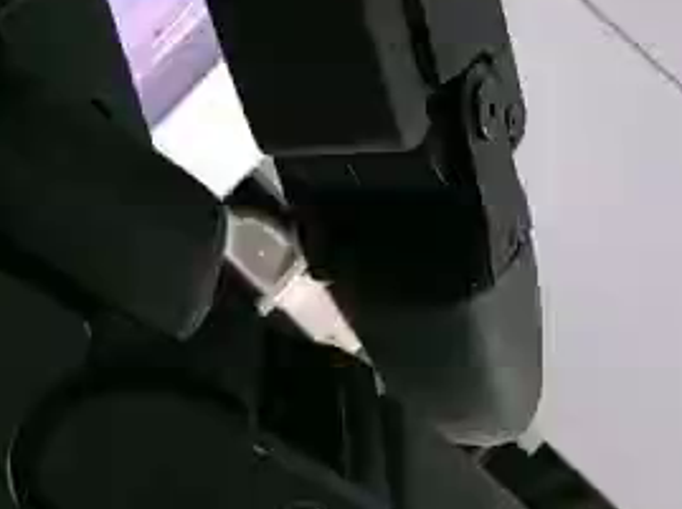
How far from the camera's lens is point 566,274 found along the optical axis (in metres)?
0.668

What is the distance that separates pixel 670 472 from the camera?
0.718m

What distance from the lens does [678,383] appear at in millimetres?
662

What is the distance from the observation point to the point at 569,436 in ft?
2.506

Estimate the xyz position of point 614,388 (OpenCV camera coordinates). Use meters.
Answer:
(0.192, 0.094, 0.704)

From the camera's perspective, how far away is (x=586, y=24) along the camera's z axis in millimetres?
544

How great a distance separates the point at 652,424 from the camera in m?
0.701

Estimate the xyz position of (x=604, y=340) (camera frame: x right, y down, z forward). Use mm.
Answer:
(179, 58, 681)

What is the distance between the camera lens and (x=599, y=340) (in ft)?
2.245

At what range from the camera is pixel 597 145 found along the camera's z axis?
23.21 inches

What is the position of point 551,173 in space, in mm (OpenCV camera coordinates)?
(133, -51, 624)

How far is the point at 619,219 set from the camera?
2.007ft
